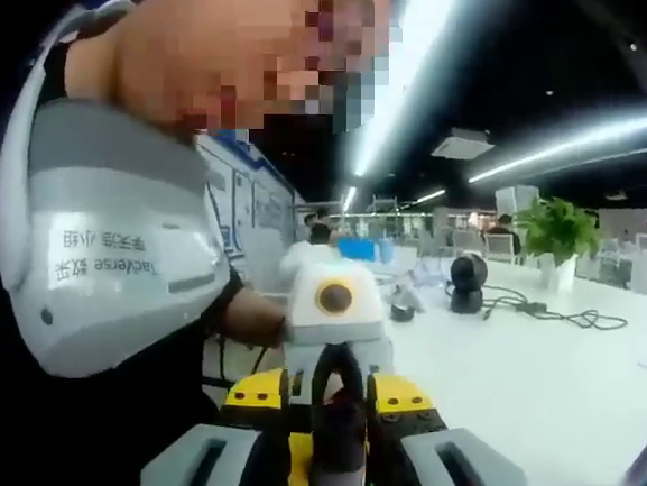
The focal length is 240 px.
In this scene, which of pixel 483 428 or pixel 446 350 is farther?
pixel 446 350

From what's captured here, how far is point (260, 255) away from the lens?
1301 mm

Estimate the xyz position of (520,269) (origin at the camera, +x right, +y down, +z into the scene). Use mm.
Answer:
(988, 116, 888)

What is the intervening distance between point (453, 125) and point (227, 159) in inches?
124.94

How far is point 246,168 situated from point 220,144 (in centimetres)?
74.1

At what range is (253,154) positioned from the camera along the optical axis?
3.426 meters

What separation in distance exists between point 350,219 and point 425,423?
18.389 ft

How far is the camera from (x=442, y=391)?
8.54 inches

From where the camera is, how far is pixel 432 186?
501.6 cm

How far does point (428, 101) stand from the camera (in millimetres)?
2457

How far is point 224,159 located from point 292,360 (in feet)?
9.463

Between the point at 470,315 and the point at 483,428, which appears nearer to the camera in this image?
the point at 483,428

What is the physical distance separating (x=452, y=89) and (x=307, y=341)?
10.171 ft

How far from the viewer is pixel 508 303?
1.533 ft

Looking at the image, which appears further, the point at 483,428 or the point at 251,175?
the point at 251,175

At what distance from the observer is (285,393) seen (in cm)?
8.2

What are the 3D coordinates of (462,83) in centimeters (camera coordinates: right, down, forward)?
(153.1, -187.0, 191.6)

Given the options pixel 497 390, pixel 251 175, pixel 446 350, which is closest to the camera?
pixel 497 390

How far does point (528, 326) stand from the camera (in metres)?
0.327

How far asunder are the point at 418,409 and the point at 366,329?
0.346 feet

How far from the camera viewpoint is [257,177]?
3.577m

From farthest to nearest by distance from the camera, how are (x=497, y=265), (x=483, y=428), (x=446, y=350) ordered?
(x=497, y=265) → (x=446, y=350) → (x=483, y=428)

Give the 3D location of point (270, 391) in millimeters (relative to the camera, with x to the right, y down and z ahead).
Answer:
(-22, 57, 79)
